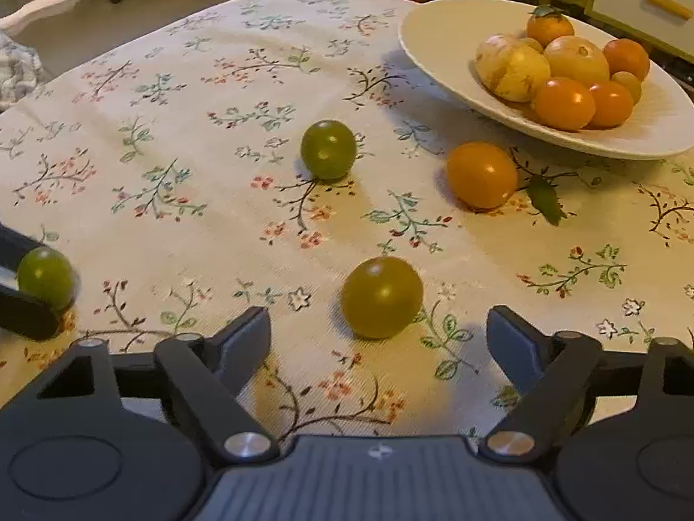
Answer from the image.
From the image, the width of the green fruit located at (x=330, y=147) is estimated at 2.7 centimeters.
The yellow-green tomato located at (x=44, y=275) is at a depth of 13.6 centimeters.
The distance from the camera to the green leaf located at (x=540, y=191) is 22.6 centimeters.
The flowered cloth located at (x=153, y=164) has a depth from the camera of 21.9 centimeters.
